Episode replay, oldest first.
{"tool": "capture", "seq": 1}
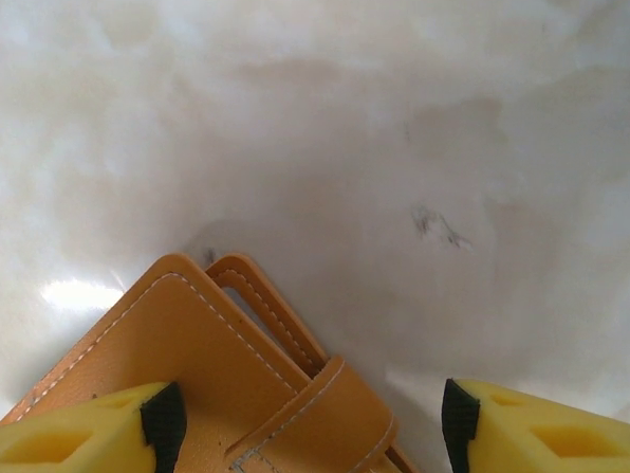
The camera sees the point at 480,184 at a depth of 3.8 inches.
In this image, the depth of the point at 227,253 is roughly 3.9 inches.
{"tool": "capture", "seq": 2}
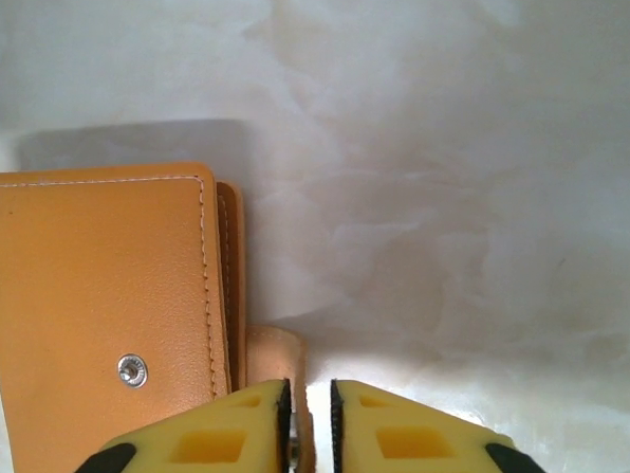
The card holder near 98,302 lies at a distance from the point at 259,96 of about 2.6 inches.
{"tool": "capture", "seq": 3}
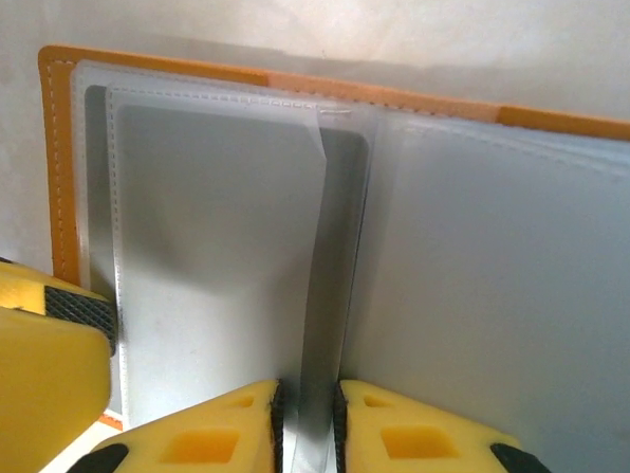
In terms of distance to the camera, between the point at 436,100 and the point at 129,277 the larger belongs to the point at 129,277.
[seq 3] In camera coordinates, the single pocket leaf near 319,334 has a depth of 3.5 inches.
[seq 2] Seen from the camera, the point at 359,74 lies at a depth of 4.0 inches.
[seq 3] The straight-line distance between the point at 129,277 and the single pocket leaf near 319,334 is 2.0 inches.
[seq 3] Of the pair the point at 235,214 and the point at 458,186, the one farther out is the point at 235,214.
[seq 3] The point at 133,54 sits 3.7 inches from the camera.
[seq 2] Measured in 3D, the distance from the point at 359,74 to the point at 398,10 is 0.6 inches.
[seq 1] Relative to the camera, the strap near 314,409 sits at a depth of 3.6 inches.
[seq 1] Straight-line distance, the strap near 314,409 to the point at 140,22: 3.6 inches.
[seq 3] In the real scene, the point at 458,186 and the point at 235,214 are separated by 1.8 inches, point to point.
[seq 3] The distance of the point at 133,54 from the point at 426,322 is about 3.4 inches.
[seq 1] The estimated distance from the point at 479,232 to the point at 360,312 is 1.3 inches.
